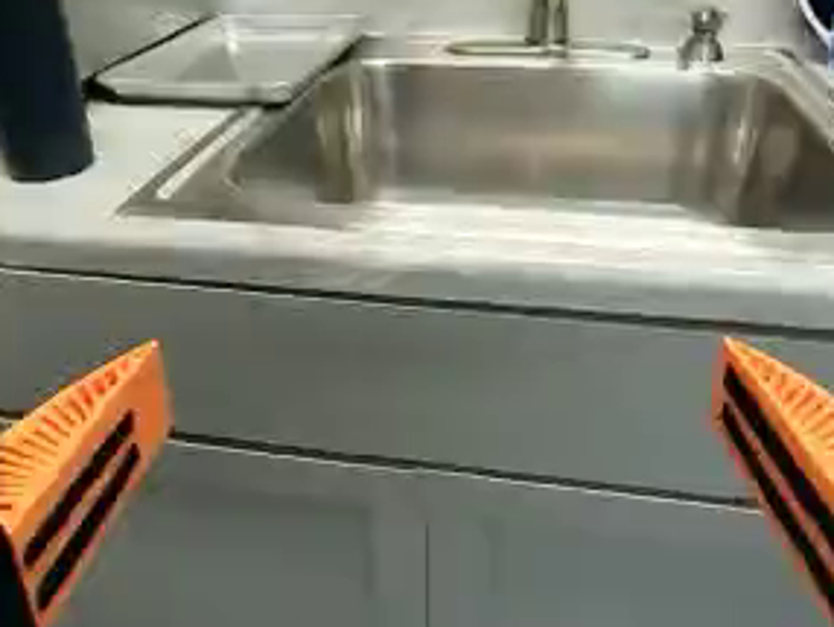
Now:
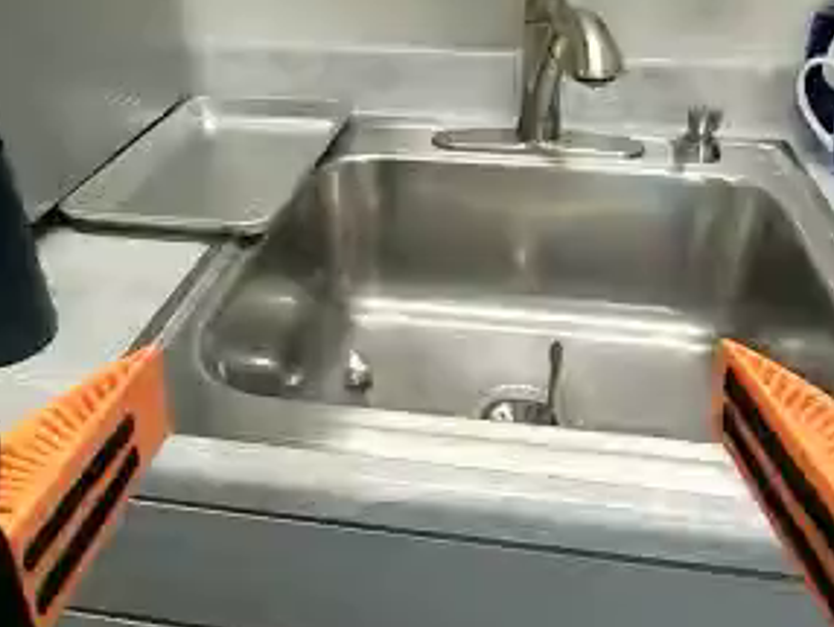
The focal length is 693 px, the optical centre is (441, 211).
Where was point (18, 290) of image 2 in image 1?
[64, 101]
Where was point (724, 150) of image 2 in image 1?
[728, 53]
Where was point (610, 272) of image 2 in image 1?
[619, 171]
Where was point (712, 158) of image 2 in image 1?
[716, 58]
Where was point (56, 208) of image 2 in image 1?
[94, 78]
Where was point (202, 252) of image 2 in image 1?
[229, 114]
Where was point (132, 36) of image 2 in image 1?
out of view
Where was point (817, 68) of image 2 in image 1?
out of view
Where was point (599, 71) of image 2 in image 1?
out of view
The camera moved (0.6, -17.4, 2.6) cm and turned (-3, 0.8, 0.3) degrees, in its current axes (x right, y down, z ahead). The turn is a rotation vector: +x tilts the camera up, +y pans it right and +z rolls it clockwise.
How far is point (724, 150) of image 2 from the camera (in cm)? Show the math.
Same point in image 1: (728, 53)
Lens distortion: small
With the camera's turn undone = (728, 53) rotated by (3, -0.8, -0.3) degrees = (720, 14)
Parallax in y = 14 - 150 = -136 px
Pixels from centre = 14 - 211 = -197 px
Depth = (focal length * move down - pixels from centre * move ahead) / parallax = (693 * (-17.4) - (-197) * 2.6) / (-136) = (-12058.2 - (-512.2)) / (-136) = -11546 / (-136) = 84.9 cm
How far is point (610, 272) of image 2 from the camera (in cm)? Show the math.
Same point in image 1: (619, 171)
Lens distortion: small
With the camera's turn undone = (619, 171) rotated by (3, -0.8, -0.3) degrees = (609, 134)
Parallax in y = 134 - 272 = -138 px
Pixels from centre = 134 - 211 = -77 px
Depth = (focal length * move down - pixels from centre * move ahead) / parallax = (693 * (-17.4) - (-77) * 2.6) / (-138) = (-12058.2 - (-200.2)) / (-138) = -11858 / (-138) = 85.9 cm
